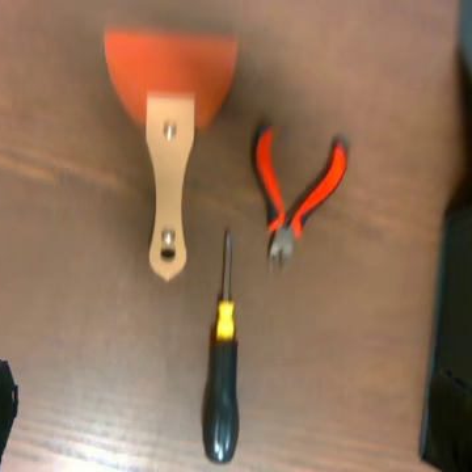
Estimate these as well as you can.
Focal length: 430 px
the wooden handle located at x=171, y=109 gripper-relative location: Left by 3.8 cm / up by 2.1 cm / forward by 24.0 cm
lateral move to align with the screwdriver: Left by 0.3 cm
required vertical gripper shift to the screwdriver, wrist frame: Down by 15.2 cm
